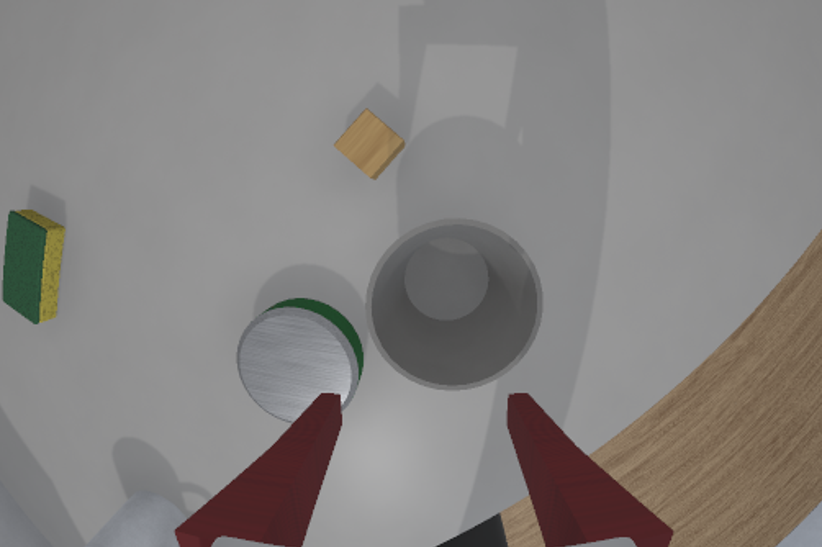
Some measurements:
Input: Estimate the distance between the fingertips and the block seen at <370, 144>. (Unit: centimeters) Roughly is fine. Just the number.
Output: 16
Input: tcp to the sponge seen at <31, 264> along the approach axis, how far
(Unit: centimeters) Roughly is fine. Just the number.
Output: 12
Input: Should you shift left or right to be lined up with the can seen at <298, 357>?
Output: left
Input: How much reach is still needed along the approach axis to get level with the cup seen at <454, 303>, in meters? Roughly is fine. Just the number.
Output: 0.14
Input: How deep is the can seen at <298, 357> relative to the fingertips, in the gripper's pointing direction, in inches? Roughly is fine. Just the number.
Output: 4
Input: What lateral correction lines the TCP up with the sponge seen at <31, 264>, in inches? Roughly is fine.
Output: left 13
